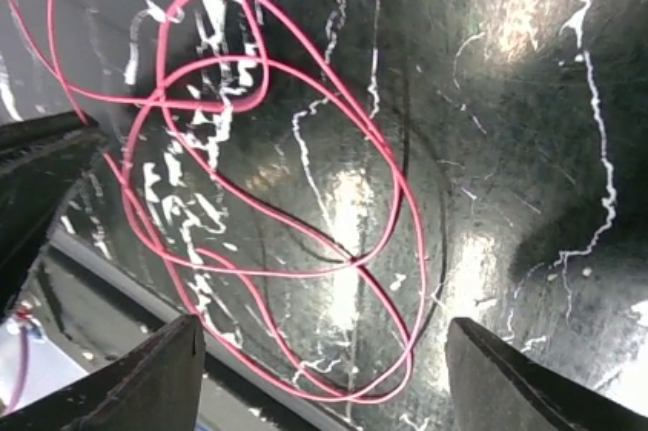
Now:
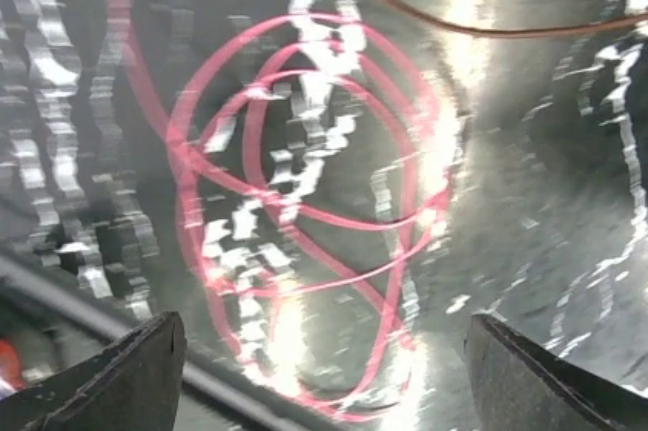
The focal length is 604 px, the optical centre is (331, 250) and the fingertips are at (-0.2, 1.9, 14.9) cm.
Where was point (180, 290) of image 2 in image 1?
[130, 235]
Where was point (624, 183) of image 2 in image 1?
[586, 151]
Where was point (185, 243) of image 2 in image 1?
[124, 184]
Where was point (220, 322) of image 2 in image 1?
[173, 273]
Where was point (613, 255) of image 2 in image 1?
[574, 246]
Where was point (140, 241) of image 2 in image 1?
[86, 180]
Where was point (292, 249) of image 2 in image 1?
[219, 202]
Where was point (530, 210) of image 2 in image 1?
[469, 179]
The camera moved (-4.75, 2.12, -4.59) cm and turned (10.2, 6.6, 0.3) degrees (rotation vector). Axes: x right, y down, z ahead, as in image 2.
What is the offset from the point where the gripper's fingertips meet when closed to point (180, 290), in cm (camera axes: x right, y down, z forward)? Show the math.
Same point in image 1: (130, 235)
Lens distortion: small
With the camera's turn undone = (130, 235) rotated by (-10.2, -6.6, -0.3) degrees = (46, 347)
Disparity in x = 46 - 180 = -134 px
Pixels from centre = 46 - 331 = -285 px
Depth = (focal length · move right - pixels from centre · move ahead) / disparity = (604 · (-4.75) - (-285) · (-4.59)) / (-134) = (-2869 - 1308.15) / (-134) = -4177.15 / (-134) = 31.2 cm
Right of the camera = (x - centre x) · depth / focal length = (180 - 331) · 31.2 / 604 = -7.8 cm
Down from the camera = (y - centre y) · depth / focal length = (290 - 250) · 31.2 / 604 = 2.1 cm
Offset = (right, down, depth) - fingertips = (-7.8, 2.1, 31.2) - (-0.2, 1.9, 14.9) = (-7.6, 0.2, 16.3) cm
Is that point where the fingertips would close? no
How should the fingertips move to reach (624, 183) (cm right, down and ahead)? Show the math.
Same point in image 1: (586, 151)
Lens distortion: small
With the camera's turn undone = (586, 151) rotated by (-10.2, -6.6, -0.3) degrees = (504, 260)
Disparity in x = 504 - 624 = -120 px
Pixels from centre = 504 - 331 = 173 px
Depth = (focal length · move right - pixels from centre · move ahead) / disparity = (604 · (-4.75) - 173 · (-4.59)) / (-120) = (-2869 - (-794.07)) / (-120) = -2074.93 / (-120) = 17.3 cm
Right of the camera = (x - centre x) · depth / focal length = (624 - 331) · 17.3 / 604 = 8.4 cm
Down from the camera = (y - centre y) · depth / focal length = (183 - 250) · 17.3 / 604 = -1.9 cm
Offset = (right, down, depth) - fingertips = (8.4, -1.9, 17.3) - (-0.2, 1.9, 14.9) = (8.6, -3.8, 2.4) cm
Is that point where the fingertips would close? no
